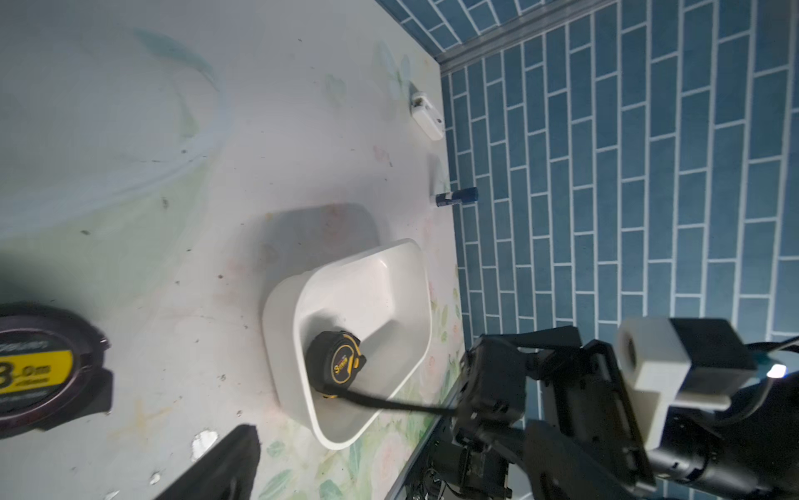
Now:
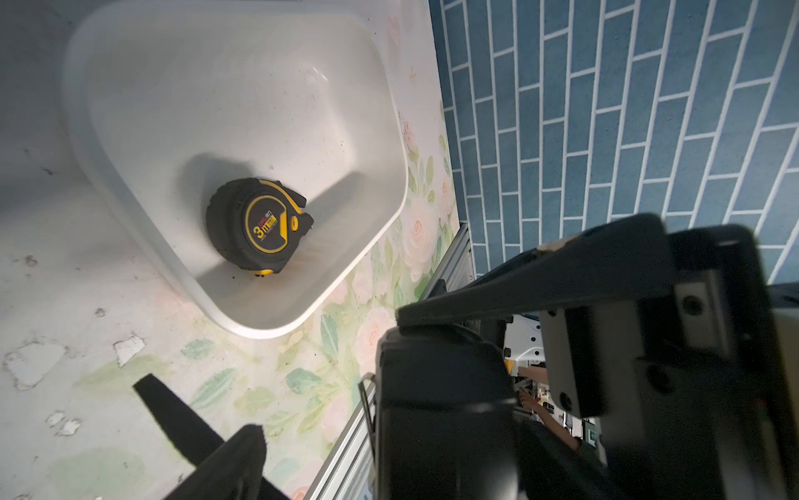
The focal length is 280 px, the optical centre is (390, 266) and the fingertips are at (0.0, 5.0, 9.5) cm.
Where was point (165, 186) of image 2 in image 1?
[296, 336]
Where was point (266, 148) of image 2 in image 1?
[343, 307]
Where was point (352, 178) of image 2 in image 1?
[390, 324]
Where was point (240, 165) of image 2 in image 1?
[328, 320]
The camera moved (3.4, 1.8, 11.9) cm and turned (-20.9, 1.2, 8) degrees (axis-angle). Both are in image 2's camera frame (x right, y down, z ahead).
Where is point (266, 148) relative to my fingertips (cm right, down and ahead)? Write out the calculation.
Match in image 1: (343, 307)
Lens distortion: small
Corrected for the turn = (343, 307) rotated by (20.9, -1.2, -8) degrees = (335, 211)
Shift in x = 335 - 266 = 69 px
Pixels from centre = 335 - 390 = -55 px
Depth = (focal length * move right - pixels from centre * move ahead) / shift = (280 * 3.4 - (-55) * 11.9) / 69 = (952 - (-654.5)) / 69 = 1606.5 / 69 = 23.3 cm
Right of the camera ~ -10.3 cm
Down from the camera ~ -9.3 cm
From the fingertips = (right, down, depth) - fingertips = (-10.3, -9.3, 23.3) - (0.0, 5.0, 9.5) = (-10.3, -14.3, 13.8) cm
If I closed now, would that point be between the fingertips? no
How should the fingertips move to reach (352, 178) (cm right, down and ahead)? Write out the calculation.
Match in image 1: (390, 324)
Lens distortion: small, but non-square pixels can throw off triangulation
Depth by eye ~ 31.7 cm
Right of the camera ~ -4.3 cm
Down from the camera ~ -9.4 cm
From the fingertips = (right, down, depth) - fingertips = (-4.3, -9.4, 31.7) - (0.0, 5.0, 9.5) = (-4.3, -14.4, 22.2) cm
If I closed now, would that point be between the fingertips? no
